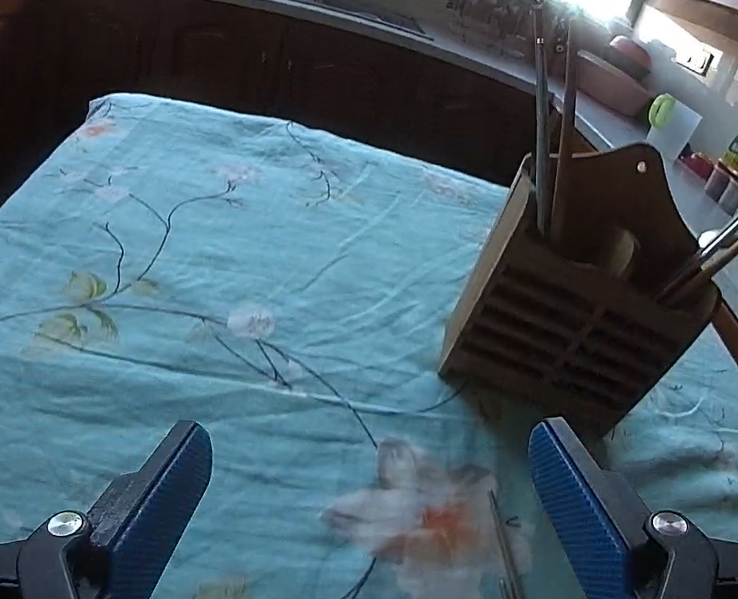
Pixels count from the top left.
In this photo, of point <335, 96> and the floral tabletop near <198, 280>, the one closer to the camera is the floral tabletop near <198, 280>.
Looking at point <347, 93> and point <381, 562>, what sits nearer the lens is point <381, 562>.
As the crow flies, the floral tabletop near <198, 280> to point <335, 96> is 39.7 inches.
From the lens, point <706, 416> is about 15.0 inches away.
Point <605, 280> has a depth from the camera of 10.2 inches.
